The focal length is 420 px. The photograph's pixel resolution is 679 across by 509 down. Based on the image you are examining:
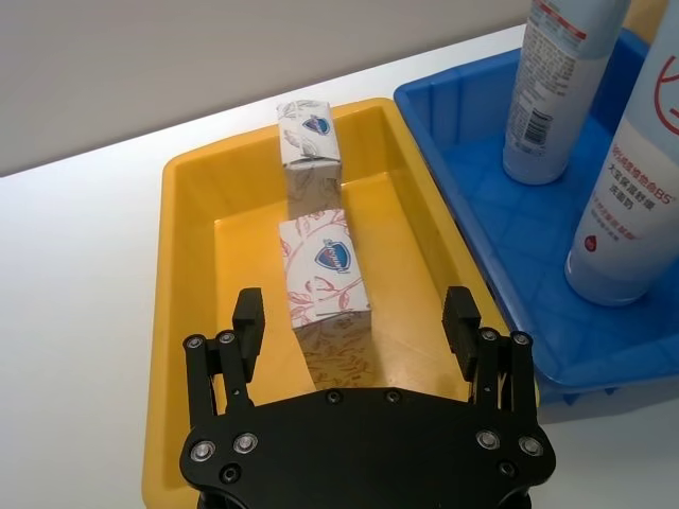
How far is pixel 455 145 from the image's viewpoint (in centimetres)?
36.6

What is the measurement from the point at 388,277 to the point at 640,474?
7.07 inches

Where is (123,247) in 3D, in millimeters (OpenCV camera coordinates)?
(-192, -7, 370)

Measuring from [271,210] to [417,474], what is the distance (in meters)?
0.29

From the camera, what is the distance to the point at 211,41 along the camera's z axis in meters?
0.39

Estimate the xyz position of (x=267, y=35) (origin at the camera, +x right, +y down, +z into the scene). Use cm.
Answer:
(-6.9, -21.3, 40.1)

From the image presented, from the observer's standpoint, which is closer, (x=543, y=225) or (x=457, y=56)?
(x=543, y=225)

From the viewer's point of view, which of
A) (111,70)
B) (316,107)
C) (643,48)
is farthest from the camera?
(111,70)

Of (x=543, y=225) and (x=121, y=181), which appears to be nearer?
(x=543, y=225)

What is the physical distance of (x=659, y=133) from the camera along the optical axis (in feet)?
0.61

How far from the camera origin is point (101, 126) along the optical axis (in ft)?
1.38

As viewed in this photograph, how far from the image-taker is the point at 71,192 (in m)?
0.41

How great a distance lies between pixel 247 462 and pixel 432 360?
18.9 cm

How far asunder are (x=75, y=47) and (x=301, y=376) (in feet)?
1.12

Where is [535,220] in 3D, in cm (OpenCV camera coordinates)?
(14.8, -2.6, 31.2)

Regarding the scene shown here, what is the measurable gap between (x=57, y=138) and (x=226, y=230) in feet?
0.72

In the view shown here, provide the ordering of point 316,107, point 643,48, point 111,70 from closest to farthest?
1. point 316,107
2. point 643,48
3. point 111,70

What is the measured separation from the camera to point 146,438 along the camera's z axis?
19.9 centimetres

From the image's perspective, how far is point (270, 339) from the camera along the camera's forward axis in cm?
29.2

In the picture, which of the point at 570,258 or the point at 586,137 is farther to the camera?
the point at 586,137

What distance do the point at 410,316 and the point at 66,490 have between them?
0.817ft

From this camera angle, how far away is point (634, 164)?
0.20 meters

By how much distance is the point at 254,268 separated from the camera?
0.33 m
